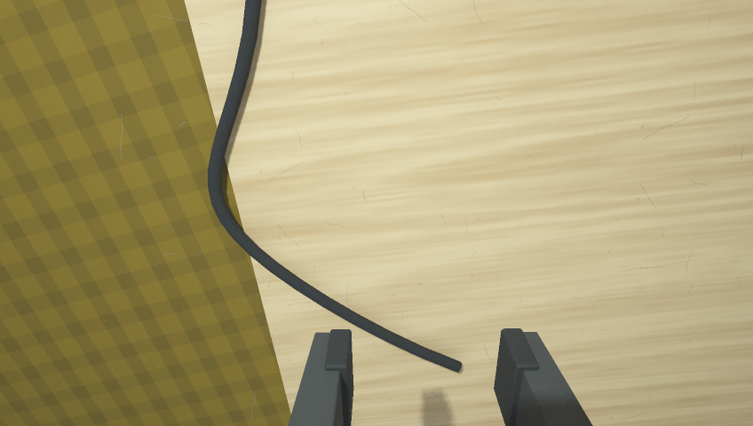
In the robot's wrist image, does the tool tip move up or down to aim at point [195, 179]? up
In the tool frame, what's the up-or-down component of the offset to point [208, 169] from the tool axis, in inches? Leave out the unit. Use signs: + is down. -0.9
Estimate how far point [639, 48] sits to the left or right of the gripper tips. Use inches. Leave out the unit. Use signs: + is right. +4.3
